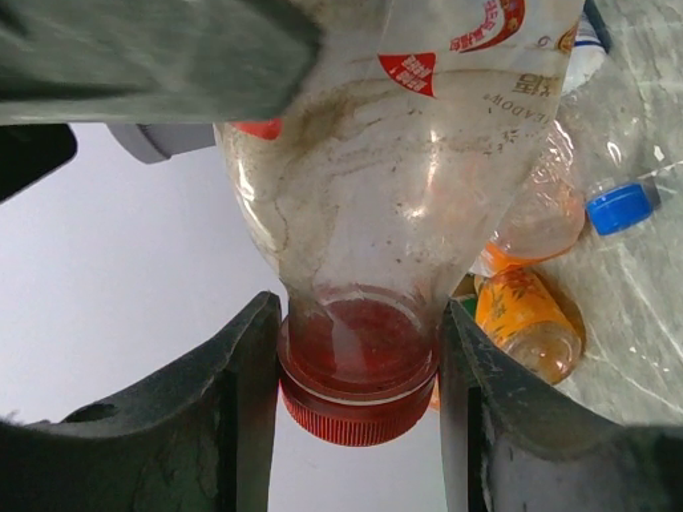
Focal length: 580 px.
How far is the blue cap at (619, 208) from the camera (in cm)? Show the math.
Real span ≈ 3.1 cm
Opposite edges: (591, 219), (649, 198)
Span in pixels = √((649 − 591)² + (219 − 198)²) = 62 px
Depth = focal length × real span ÷ span in pixels = 580 × 3.1 ÷ 62 = 29.0 cm
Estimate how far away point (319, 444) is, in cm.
70.0
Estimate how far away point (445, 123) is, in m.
0.090
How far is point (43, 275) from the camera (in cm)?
66.3
